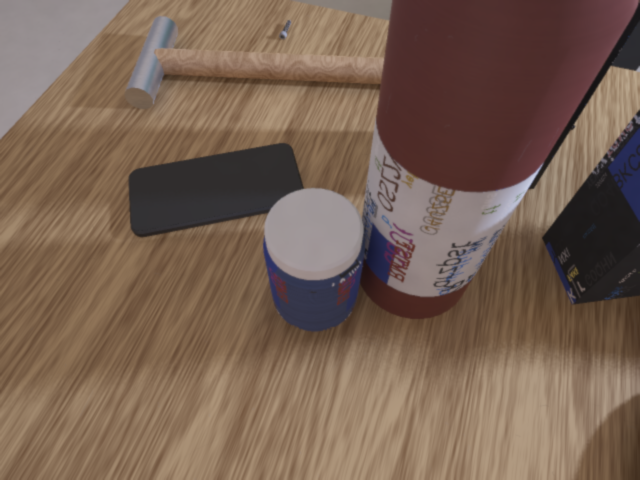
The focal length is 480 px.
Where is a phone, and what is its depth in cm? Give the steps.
Pixel: (211, 189)
Edges: (129, 205), (298, 172)
Apparent size = √((298 - 129)² + (205 - 172)²) = 172 px
Actual size ≈ 14.4 cm
Distance = focal length · actual size / apparent size = 480 · 14.4 / 172 = 40.2 cm
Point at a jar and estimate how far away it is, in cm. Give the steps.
Pixel: (314, 257)
Edges: (265, 259), (362, 259)
Apparent size = 362 - 265 = 97 px
Actual size ≈ 5.9 cm
Distance = focal length · actual size / apparent size = 480 · 5.9 / 97 = 29.2 cm
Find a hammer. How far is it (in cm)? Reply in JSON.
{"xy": [235, 65], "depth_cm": 47.1}
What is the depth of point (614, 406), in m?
0.321
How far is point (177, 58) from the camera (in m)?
0.472
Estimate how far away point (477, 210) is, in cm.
23.5
